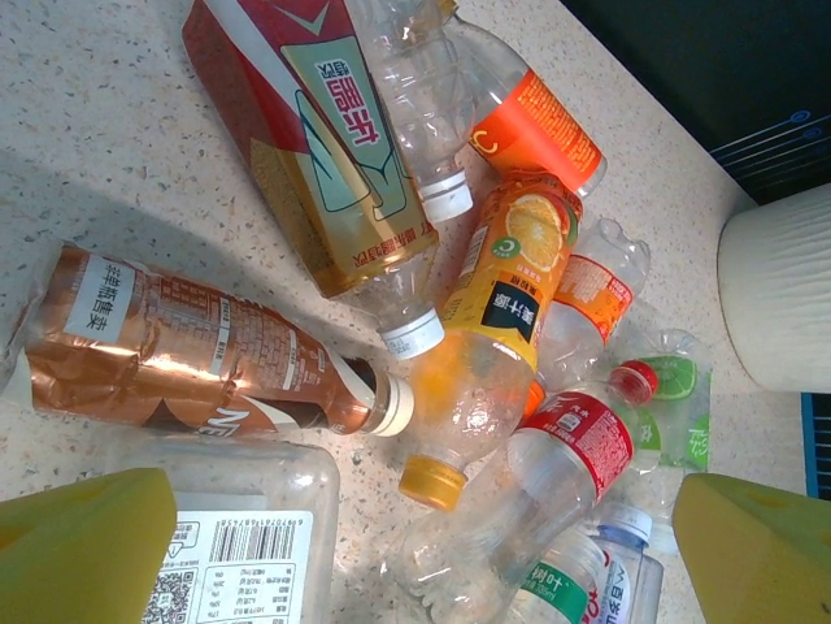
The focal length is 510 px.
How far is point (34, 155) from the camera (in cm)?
19.9
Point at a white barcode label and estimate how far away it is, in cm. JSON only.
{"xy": [235, 564], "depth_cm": 17.3}
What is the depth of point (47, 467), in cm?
18.7
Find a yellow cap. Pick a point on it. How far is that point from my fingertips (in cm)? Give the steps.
Where the fingertips would meet: pixel (422, 497), depth ~ 9.3 cm
Yellow cap: pixel (431, 481), depth ~ 23.9 cm
Ahead = object depth - fingertip depth = 23.9 - 9.3 = 14.6 cm
Right of the fingertips ~ 0.6 cm
Down from the fingertips ~ 4.6 cm
Distance = sqrt(ahead**2 + right**2 + down**2) = sqrt(14.6**2 + 0.6**2 + 4.6**2) = 15.3 cm
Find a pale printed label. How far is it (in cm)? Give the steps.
Position in the image: (105, 291)
Edge pixels: (89, 338), (114, 263)
Apparent size = sqrt((114 - 89)**2 + (338 - 263)**2) = 79 px
Real size ~ 2.5 cm
Depth = focal length * real size / apparent size = 510 * 2.5 / 79 = 16.1 cm
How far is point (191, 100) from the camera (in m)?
0.240
